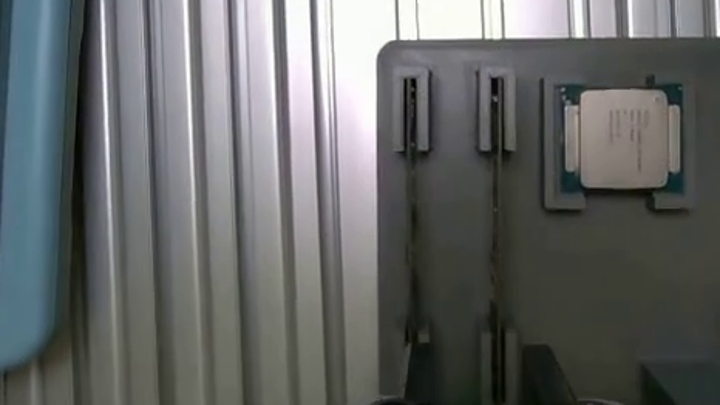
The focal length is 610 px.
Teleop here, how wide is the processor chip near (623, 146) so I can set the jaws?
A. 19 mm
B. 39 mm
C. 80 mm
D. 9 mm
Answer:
B. 39 mm
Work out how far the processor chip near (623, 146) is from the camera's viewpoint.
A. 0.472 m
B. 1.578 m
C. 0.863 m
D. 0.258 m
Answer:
D. 0.258 m
